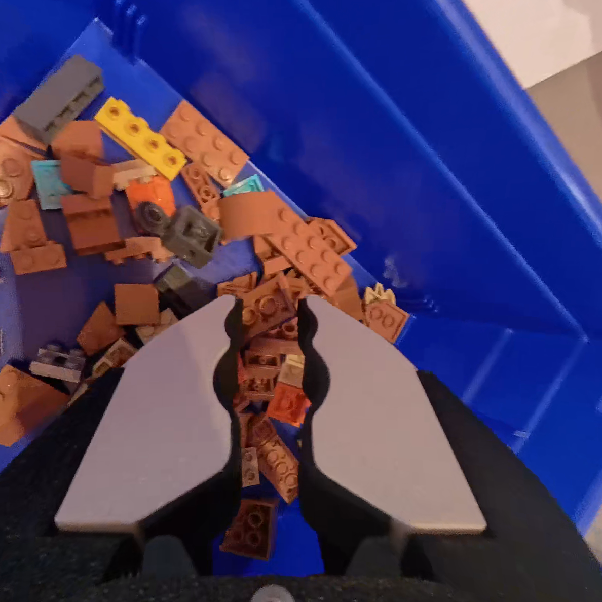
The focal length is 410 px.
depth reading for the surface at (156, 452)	7.0 cm.
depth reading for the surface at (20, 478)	6.3 cm.
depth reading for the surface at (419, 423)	8.1 cm.
